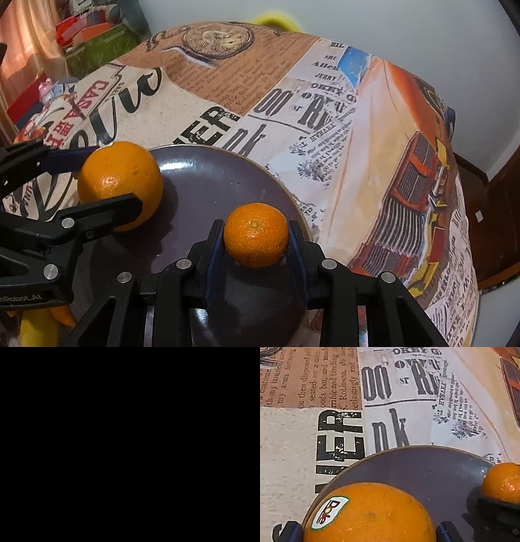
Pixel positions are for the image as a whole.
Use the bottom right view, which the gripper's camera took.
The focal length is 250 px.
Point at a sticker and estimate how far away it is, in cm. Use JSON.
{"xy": [330, 510], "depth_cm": 10.6}
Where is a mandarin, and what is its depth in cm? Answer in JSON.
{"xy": [507, 482], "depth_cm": 14.5}
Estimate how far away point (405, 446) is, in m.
0.22
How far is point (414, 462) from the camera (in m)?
0.19
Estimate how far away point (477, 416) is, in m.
0.24
